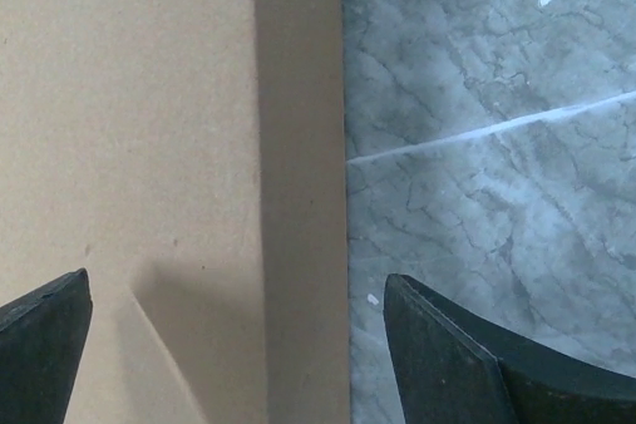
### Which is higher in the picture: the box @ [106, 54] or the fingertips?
the box @ [106, 54]

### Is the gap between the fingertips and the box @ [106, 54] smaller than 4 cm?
nope

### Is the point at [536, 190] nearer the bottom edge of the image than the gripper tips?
nope

